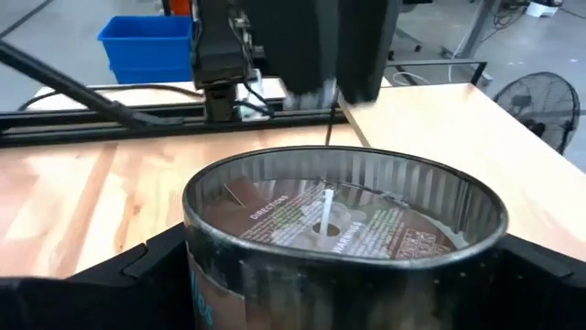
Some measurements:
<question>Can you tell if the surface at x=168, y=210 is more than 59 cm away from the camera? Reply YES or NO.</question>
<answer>NO</answer>
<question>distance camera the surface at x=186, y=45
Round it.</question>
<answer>approx. 188 cm</answer>
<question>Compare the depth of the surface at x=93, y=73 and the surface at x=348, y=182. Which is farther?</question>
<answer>the surface at x=93, y=73</answer>
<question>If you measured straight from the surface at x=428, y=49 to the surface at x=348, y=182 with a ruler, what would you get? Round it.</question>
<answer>approx. 329 cm</answer>
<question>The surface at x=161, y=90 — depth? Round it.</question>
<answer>approx. 62 cm</answer>
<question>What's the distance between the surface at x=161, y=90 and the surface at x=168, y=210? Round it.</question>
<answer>approx. 32 cm</answer>
